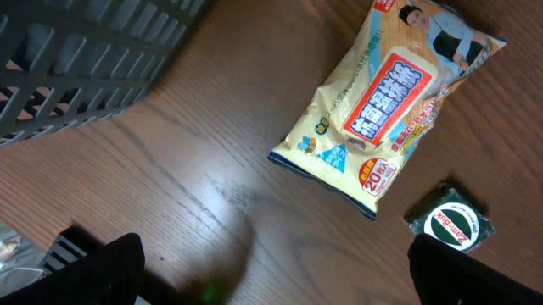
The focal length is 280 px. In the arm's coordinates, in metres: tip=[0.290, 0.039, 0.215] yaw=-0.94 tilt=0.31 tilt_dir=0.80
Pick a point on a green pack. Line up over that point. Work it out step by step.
Green pack: at (445, 217)
Where the gripper would land: (282, 157)
Error right in the image ≈ 0.176 m
Error up in the image ≈ -0.061 m
Image right, in the arm's axes = (cos(yaw), sin(yaw)) = (cos(-0.94), sin(-0.94)) = (0.590, -0.808)
Image up, in the arm's axes = (-sin(yaw), cos(yaw)) = (0.808, 0.590)
Move = error right · image right + error up · image up = 0.176 · (0.590, -0.808) + (-0.061) · (0.808, 0.590) = (0.055, -0.178) m
Goal = tip + move = (0.290, 0.039) + (0.055, -0.178) = (0.345, -0.139) m
Length of the move = √(0.055² + (-0.178)²) = 0.186 m
Already lined up (within 0.02 m)? 0.186 ≥ 0.02, so no
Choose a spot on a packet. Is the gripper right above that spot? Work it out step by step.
Packet: at (416, 54)
Where the gripper would land: (282, 157)
Error right in the image ≈ 0.117 m
Error up in the image ≈ 0.099 m
Image right, in the arm's axes = (cos(yaw), sin(yaw)) = (cos(-0.94), sin(-0.94)) = (0.590, -0.808)
Image up, in the arm's axes = (-sin(yaw), cos(yaw)) = (0.808, 0.590)
Move = error right · image right + error up · image up = 0.117 · (0.590, -0.808) + 0.099 · (0.808, 0.590) = (0.149, -0.036) m
Goal = tip + move = (0.290, 0.039) + (0.149, -0.036) = (0.439, 0.003) m
Length of the move = √(0.149² + (-0.036)²) = 0.153 m
Lined up (within 0.02 m)? 0.153 ≥ 0.02, so no
